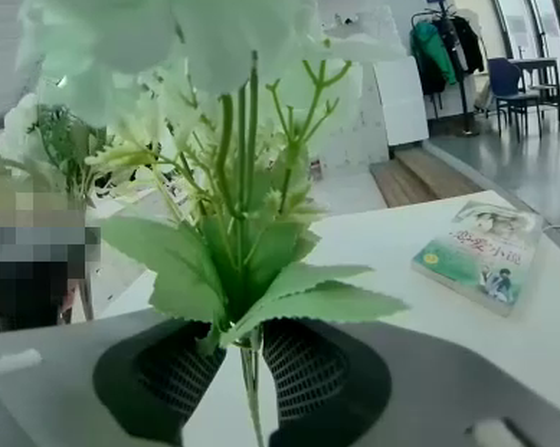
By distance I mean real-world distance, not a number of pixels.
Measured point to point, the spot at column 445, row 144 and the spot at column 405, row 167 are 56.4 cm apart.
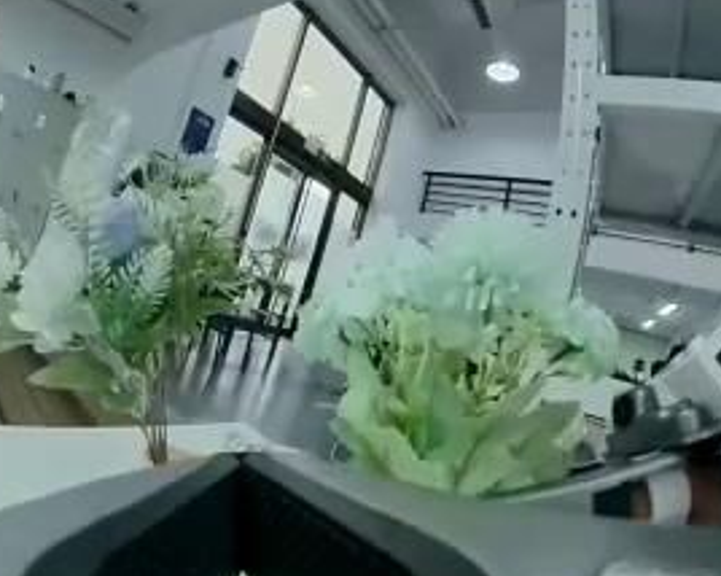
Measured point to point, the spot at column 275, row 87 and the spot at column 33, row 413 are 441.1 cm apart.
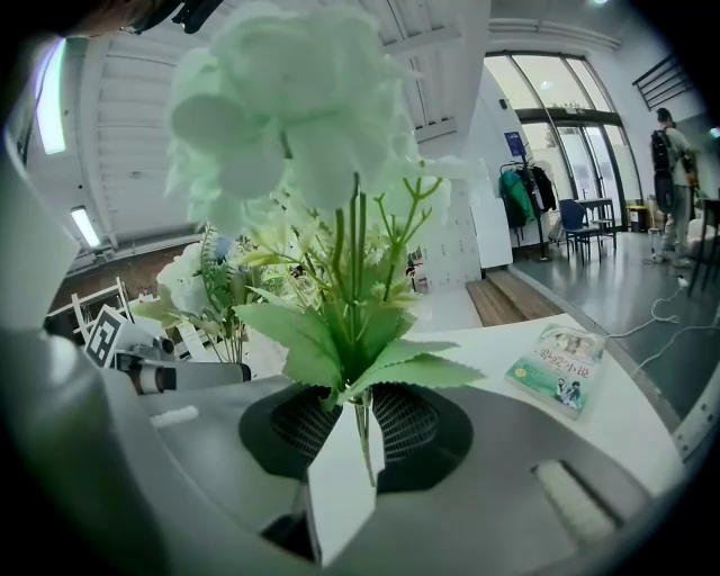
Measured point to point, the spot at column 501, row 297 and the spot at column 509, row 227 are 143.6 cm apart.
